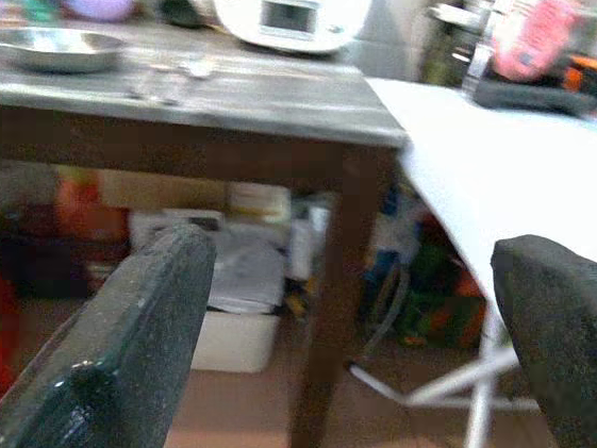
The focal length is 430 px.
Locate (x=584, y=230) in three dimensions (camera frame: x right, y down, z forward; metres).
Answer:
(0.225, 0.005, 0.334)

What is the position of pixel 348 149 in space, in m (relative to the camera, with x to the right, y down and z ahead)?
(0.061, -0.091, 0.526)

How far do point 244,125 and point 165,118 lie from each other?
8.7cm

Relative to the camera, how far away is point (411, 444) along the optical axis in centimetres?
94.2

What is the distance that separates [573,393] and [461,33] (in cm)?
94.8

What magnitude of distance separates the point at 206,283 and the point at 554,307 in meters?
0.07

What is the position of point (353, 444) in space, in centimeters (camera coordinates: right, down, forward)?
(12.0, 47.5, 93.0)

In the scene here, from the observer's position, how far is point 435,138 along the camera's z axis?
0.51 m

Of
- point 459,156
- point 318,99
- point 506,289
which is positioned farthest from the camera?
point 318,99

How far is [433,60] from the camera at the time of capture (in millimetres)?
1013

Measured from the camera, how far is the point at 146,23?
3.172ft

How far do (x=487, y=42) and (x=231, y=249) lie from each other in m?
0.68

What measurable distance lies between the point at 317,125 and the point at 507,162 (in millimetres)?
211

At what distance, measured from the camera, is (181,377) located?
8.0cm

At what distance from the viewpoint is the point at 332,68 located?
30.68 inches

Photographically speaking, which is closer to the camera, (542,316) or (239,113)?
(542,316)

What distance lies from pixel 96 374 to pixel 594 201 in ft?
1.48

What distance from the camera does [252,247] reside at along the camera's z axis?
103.7 centimetres

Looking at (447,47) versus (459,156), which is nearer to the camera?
(459,156)

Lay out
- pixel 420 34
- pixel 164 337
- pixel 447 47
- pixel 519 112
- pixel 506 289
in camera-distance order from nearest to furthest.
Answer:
pixel 164 337 → pixel 506 289 → pixel 519 112 → pixel 447 47 → pixel 420 34

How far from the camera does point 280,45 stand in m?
0.81

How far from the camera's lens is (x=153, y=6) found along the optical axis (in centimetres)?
98.4

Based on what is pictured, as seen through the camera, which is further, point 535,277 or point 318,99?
point 318,99
